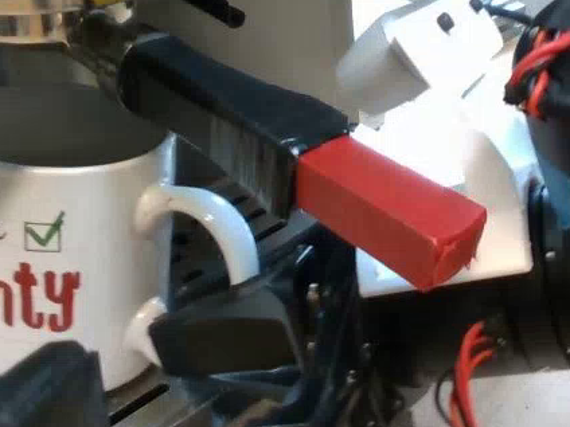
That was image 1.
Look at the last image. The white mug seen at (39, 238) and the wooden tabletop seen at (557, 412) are 25 cm apart.
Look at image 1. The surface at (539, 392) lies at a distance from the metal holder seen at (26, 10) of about 29 cm.
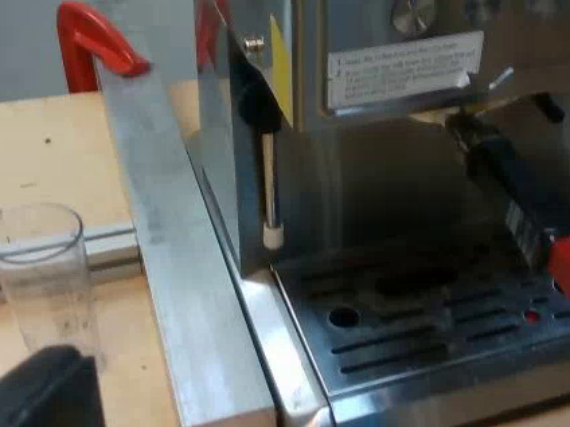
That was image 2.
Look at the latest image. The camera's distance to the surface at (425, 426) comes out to 46 cm.
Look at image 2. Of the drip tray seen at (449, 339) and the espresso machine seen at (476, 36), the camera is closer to the espresso machine.
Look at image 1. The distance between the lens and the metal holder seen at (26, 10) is 24 cm.
